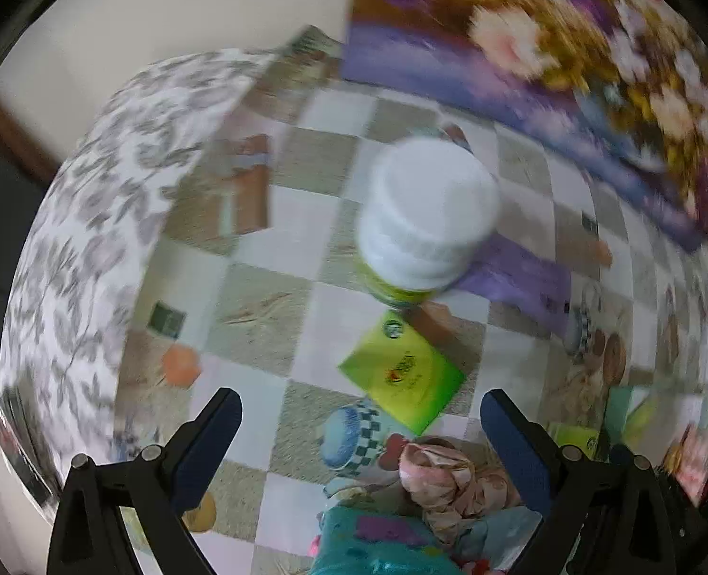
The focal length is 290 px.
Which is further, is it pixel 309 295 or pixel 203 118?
pixel 203 118

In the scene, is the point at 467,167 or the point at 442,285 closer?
the point at 467,167

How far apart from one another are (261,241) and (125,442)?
0.185m

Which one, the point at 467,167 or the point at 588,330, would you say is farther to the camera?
the point at 588,330

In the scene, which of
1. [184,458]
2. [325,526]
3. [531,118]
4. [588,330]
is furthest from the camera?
[531,118]

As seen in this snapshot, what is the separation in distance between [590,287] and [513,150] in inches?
6.00

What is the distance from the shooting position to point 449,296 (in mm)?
197

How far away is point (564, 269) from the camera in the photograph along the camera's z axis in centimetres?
19.0

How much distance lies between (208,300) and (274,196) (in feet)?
0.299

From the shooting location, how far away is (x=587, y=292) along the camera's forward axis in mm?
201

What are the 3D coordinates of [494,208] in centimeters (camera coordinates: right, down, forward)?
(5.3, -3.1, 10.0)

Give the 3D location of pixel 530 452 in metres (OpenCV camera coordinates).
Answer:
(0.051, 0.047, 0.063)

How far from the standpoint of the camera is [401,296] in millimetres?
152

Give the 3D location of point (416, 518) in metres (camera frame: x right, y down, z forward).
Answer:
(0.042, 0.156, 0.149)

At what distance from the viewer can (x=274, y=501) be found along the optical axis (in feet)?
0.502

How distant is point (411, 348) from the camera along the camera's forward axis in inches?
6.41

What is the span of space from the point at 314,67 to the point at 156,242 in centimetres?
24.7

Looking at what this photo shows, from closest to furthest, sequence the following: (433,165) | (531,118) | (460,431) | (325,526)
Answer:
(433,165)
(325,526)
(460,431)
(531,118)

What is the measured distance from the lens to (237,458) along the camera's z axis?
0.159 meters

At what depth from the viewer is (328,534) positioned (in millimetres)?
116

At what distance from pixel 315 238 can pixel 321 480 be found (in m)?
0.167

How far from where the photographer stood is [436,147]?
10.5 centimetres

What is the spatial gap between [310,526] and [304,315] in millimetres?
151
